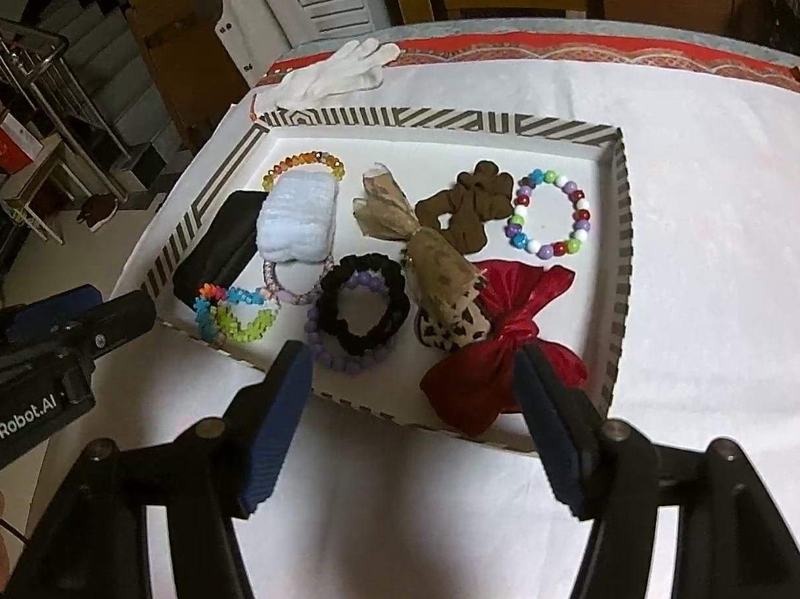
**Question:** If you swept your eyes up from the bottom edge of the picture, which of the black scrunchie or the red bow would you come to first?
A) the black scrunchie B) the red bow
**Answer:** B)

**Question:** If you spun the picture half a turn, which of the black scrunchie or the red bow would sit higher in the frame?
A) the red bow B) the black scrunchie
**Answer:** A)

